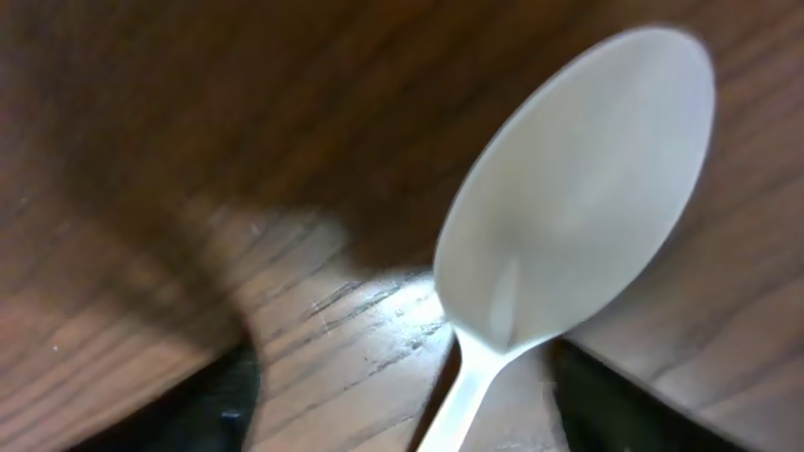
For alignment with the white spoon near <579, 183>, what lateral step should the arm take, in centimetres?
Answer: 3.2 cm to the right
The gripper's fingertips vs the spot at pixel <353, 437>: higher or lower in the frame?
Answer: higher
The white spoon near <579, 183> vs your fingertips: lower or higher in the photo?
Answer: higher
